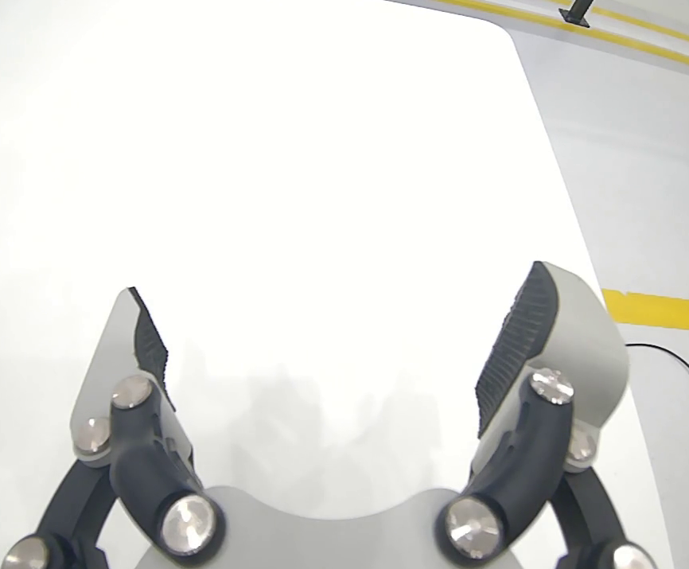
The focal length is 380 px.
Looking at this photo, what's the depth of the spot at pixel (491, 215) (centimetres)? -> 25.7 cm
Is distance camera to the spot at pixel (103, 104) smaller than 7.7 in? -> no
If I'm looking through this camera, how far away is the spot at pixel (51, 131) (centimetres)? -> 23.6 cm
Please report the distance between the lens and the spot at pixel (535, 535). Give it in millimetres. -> 176 mm
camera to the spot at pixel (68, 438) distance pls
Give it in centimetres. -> 16.6 cm
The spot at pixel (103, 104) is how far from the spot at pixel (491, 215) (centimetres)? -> 28.0 cm
